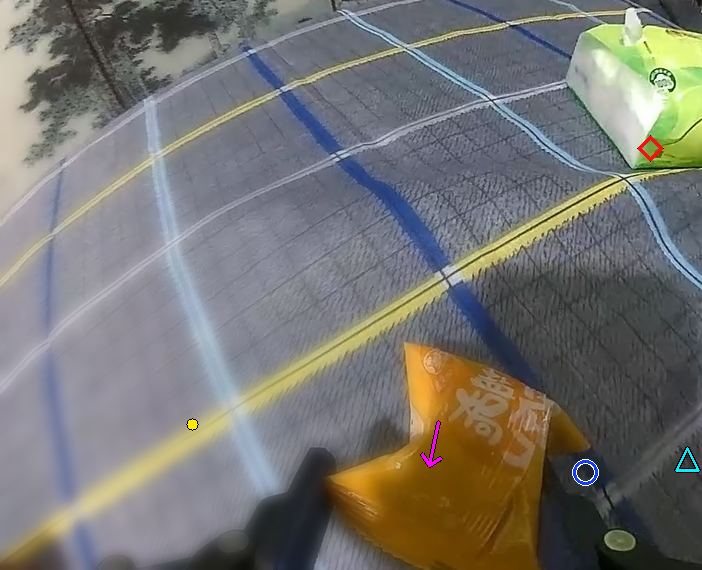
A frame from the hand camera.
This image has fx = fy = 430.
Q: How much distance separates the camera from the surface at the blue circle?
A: 123 mm
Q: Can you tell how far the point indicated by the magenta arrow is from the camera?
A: 91 mm
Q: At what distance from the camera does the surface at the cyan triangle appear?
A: 113 mm
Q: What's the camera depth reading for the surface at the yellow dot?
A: 167 mm
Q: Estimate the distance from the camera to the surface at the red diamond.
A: 178 mm
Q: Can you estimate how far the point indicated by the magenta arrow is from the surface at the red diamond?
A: 201 mm
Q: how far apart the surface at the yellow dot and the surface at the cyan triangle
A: 200 mm
